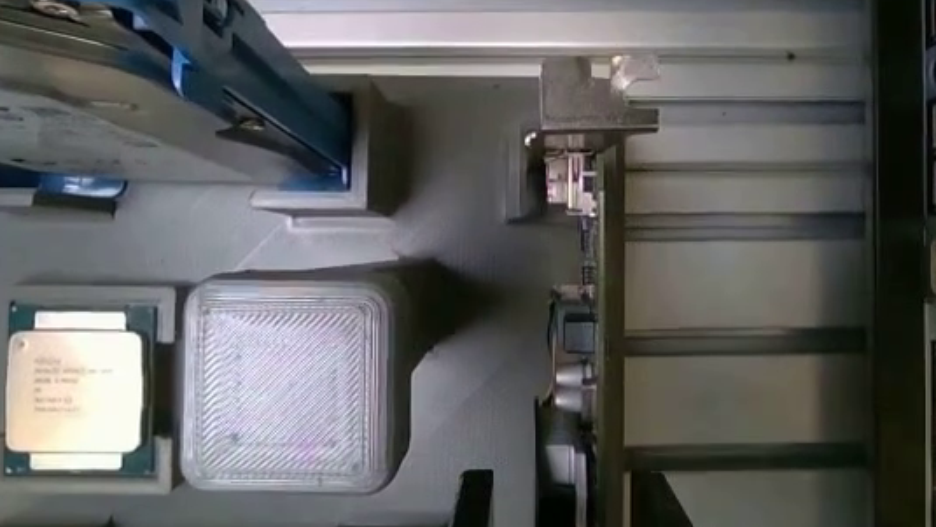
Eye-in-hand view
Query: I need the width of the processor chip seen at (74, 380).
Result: 4.2cm
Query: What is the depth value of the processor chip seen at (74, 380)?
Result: 21.3cm
